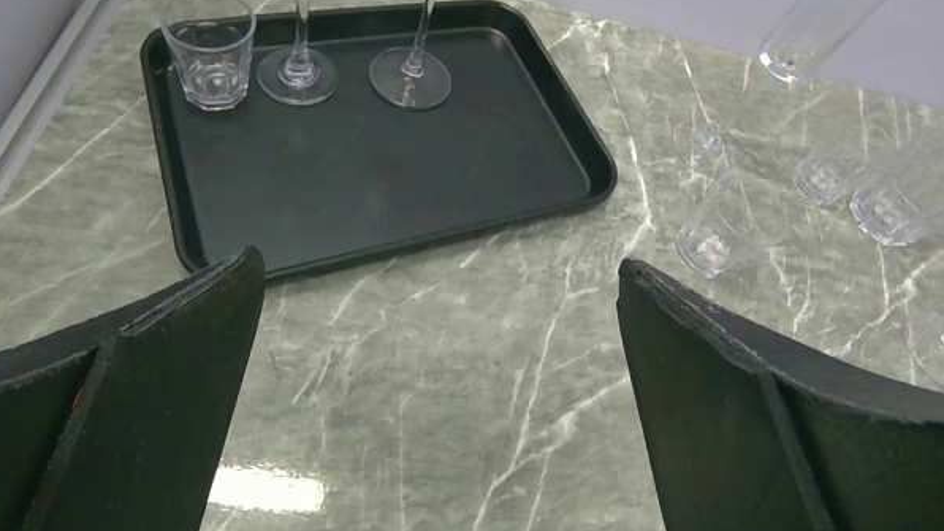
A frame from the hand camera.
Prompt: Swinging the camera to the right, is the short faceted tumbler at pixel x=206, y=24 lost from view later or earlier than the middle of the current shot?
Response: earlier

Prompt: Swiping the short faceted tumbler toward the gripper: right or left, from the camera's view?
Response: right

